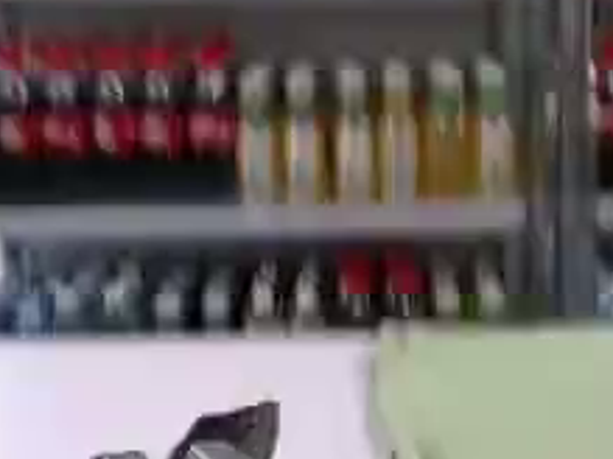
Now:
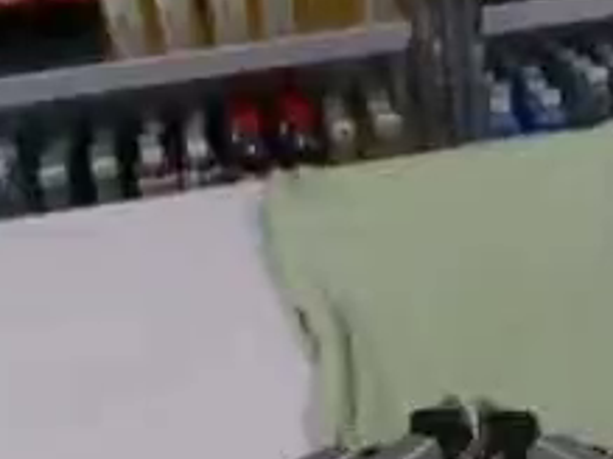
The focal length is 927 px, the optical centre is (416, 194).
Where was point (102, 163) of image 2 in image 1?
[214, 301]
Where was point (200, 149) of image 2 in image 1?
[308, 299]
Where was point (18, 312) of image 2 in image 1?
[102, 426]
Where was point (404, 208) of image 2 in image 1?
[481, 381]
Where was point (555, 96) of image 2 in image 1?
out of view
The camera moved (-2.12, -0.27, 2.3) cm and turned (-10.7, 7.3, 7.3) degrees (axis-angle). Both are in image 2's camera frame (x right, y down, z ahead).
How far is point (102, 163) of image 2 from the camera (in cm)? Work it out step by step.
In image 1: (214, 301)
Lens distortion: small
Without the rotation = (214, 301) rotated by (10.7, -7.3, -7.3) degrees = (93, 162)
Shift in x = 93 - 102 = -9 px, too small to triangulate
Estimated depth ≈ 137.6 cm
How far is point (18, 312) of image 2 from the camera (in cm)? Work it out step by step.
In image 1: (102, 426)
Lens distortion: small
Without the rotation = (102, 426) rotated by (10.7, -7.3, -7.3) degrees = (-1, 301)
Shift in x = -1 - 18 = -19 px
Pixels from centre = -1 - 416 = -417 px
Depth = (focal length · move right - pixels from centre · move ahead) / shift = (927 · (-2.12) - (-417) · 2.3) / (-19) = (-1965.24 - (-959.1)) / (-19) = -1006.14 / (-19) = 53.0 cm
